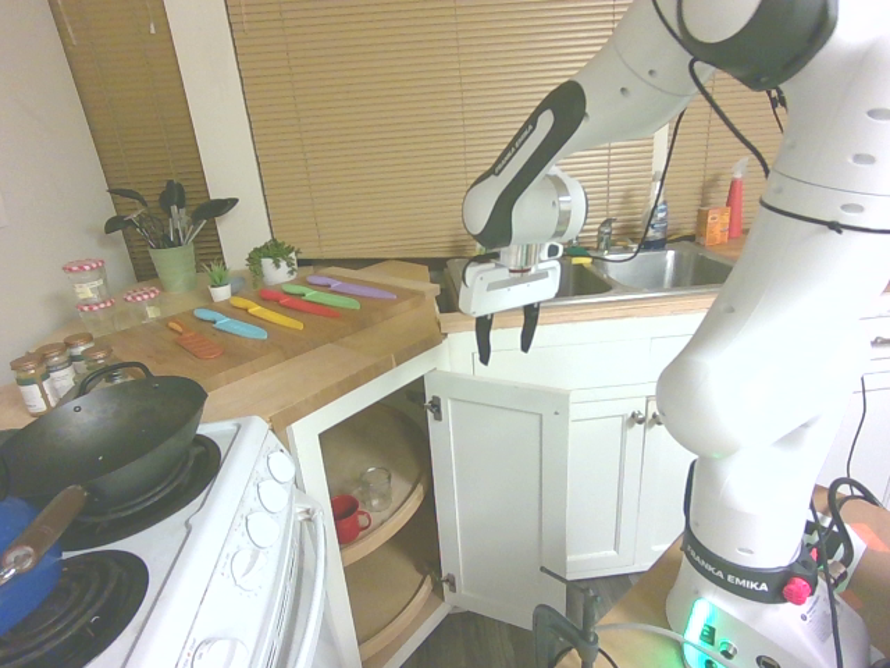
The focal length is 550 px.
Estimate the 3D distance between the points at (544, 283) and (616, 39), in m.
0.444
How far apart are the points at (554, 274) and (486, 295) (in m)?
0.150
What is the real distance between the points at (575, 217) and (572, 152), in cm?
14.7
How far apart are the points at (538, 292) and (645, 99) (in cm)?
42.3
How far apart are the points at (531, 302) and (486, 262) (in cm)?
13.3
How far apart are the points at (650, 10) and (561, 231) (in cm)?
30.3
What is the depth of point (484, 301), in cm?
87.9
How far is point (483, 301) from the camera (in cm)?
87.7
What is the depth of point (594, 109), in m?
0.585
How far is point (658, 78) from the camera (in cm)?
53.7
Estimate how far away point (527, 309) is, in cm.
96.3
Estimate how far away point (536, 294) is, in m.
0.942
